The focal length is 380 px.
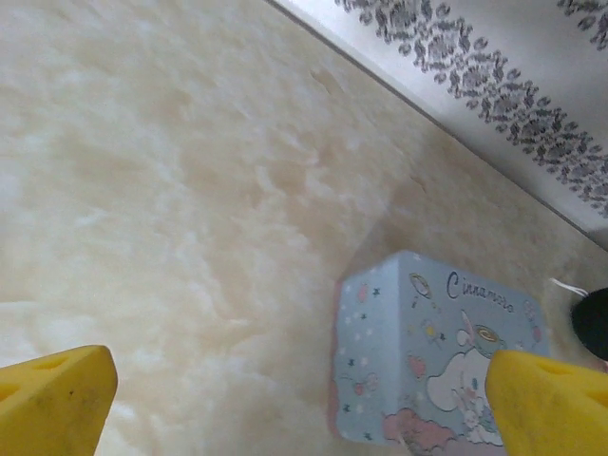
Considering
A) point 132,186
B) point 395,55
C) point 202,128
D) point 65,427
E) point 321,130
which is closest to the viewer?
point 65,427

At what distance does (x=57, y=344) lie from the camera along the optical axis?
0.204m

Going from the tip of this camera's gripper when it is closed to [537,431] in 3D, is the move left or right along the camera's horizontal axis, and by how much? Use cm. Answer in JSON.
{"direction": "right", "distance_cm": 4.9}

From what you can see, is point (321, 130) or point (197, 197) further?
point (321, 130)

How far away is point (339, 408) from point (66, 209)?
22.5 cm

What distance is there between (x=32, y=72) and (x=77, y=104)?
3.2cm

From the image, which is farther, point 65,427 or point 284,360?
point 284,360

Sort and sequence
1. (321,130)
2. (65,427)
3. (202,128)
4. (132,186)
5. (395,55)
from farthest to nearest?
(395,55) → (321,130) → (202,128) → (132,186) → (65,427)

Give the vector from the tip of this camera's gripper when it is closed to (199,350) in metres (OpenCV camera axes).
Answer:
(-0.065, 0.043, 0.148)

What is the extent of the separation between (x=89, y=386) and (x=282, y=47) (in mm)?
383

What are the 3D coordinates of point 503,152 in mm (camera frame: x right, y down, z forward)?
(296, -113, 535)

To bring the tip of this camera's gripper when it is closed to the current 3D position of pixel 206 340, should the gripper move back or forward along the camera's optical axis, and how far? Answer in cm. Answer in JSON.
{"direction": "forward", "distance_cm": 15.3}

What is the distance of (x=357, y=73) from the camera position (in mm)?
444

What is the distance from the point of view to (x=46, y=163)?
0.233 m

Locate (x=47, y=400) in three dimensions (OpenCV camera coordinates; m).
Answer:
(-0.048, 0.033, 0.071)

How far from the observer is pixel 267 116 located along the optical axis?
345mm

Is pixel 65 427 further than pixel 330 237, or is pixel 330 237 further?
pixel 330 237

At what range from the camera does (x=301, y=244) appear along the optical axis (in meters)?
0.314

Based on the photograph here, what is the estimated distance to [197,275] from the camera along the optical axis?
259mm

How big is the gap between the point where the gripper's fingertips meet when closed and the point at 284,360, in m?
0.187

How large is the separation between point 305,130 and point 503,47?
253 millimetres

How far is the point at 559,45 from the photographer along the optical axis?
15.74 inches

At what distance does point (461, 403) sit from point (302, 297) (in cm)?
13.1

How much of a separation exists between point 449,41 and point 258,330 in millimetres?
379

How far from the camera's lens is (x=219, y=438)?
0.754 feet

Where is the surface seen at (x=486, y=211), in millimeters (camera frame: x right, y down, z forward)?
(248, -26, 487)

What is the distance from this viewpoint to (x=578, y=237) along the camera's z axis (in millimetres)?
611
